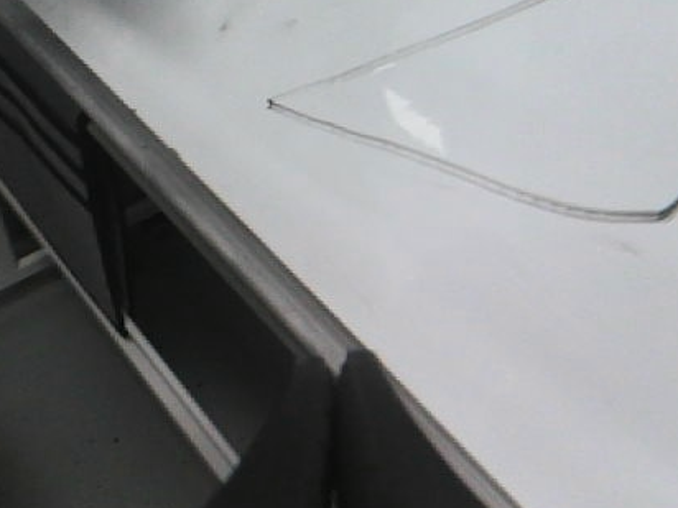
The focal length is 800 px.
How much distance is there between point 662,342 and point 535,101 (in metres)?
0.10

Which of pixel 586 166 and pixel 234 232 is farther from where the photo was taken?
pixel 234 232

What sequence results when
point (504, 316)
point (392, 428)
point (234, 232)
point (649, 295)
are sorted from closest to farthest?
point (392, 428) → point (649, 295) → point (504, 316) → point (234, 232)

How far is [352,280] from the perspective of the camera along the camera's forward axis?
14.10 inches

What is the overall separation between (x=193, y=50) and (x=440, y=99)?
15.1 centimetres

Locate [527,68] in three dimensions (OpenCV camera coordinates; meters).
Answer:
(0.076, -0.075, 0.320)

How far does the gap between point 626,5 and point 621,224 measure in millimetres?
83

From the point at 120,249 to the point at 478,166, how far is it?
481 millimetres

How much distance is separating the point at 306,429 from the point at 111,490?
1247mm

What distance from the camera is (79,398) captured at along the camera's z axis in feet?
4.38

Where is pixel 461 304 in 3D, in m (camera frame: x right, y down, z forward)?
(0.050, 0.021, 0.329)

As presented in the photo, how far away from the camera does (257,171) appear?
15.43 inches

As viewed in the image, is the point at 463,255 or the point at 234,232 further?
the point at 234,232

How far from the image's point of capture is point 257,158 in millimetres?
393

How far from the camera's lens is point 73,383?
135.0 cm

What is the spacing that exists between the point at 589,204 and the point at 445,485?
0.793 feet

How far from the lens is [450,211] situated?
335 millimetres

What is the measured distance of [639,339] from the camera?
0.29 metres

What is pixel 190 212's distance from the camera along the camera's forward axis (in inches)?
16.07

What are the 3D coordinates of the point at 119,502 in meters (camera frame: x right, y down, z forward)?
(-0.326, 0.367, 1.235)

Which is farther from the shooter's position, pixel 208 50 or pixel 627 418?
pixel 208 50

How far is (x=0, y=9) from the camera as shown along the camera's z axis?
0.52 m

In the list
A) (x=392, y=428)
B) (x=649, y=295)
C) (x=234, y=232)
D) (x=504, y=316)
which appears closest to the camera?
(x=392, y=428)
